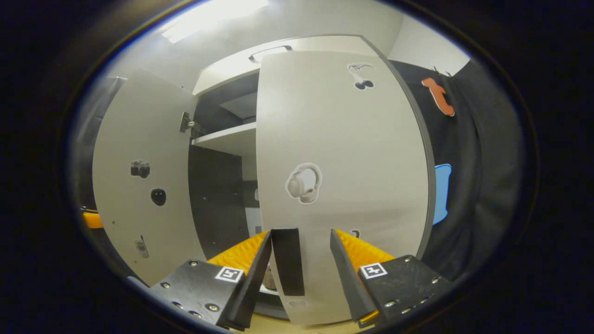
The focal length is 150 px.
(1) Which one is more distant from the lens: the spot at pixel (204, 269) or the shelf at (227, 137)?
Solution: the shelf at (227, 137)
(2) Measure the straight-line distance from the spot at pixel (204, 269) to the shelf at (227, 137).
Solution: around 12.4 inches
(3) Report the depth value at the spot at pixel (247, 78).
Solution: around 11.0 inches
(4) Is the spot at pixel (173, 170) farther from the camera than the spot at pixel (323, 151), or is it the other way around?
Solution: the spot at pixel (173, 170)
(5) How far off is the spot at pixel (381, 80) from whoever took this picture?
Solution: around 7.1 inches
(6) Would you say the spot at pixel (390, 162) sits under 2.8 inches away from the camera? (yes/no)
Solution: no
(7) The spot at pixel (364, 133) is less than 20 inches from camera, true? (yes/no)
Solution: yes
